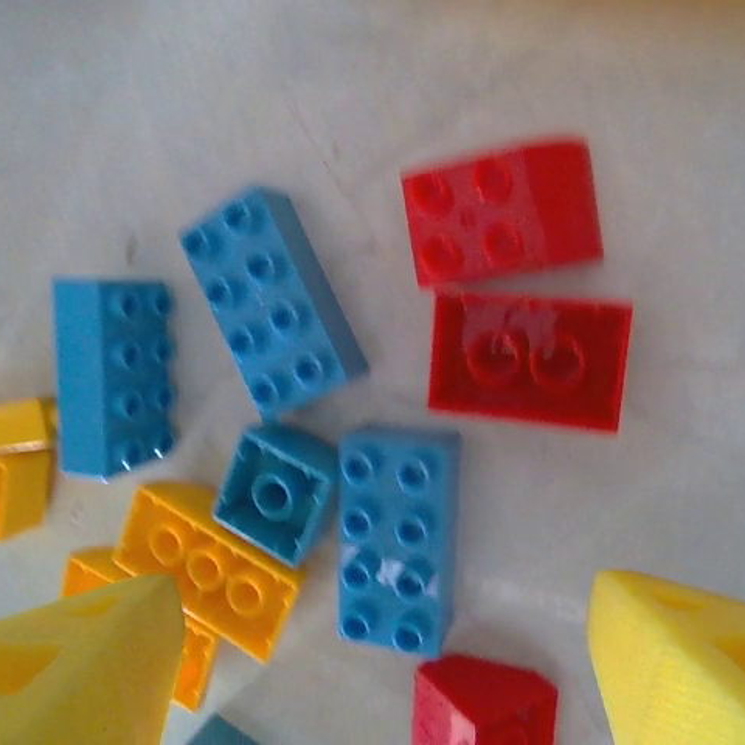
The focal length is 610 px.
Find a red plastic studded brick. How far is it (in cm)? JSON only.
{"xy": [540, 360], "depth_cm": 15.3}
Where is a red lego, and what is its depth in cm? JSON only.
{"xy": [471, 699], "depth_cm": 17.2}
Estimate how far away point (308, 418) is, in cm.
20.0
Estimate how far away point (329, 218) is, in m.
0.189
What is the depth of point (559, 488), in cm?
17.6
